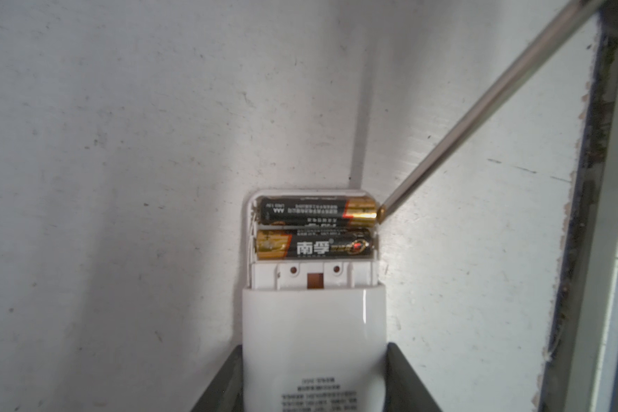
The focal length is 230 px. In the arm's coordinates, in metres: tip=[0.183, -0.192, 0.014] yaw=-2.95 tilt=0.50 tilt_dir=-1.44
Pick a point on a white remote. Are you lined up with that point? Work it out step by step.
White remote: at (313, 320)
Going straight down, the gripper lands at: (307, 360)
Gap right in the image ≈ 0.002 m
Gap up in the image ≈ 0.020 m
Image right, in the arm's axes = (cos(yaw), sin(yaw)) = (cos(-2.95), sin(-2.95)) = (-0.982, -0.190)
Image up, in the arm's axes = (-sin(yaw), cos(yaw)) = (0.190, -0.982)
Move = gap right · image right + gap up · image up = 0.002 · (-0.982, -0.190) + 0.020 · (0.190, -0.982) = (0.002, -0.020) m
New position = tip + move = (0.183, -0.192) + (0.002, -0.020) = (0.185, -0.212) m
Distance to move = √(0.002² + (-0.020)²) = 0.02010 m
Lined up (within 0.02 m)? 0.02010 ≥ 0.02, so no
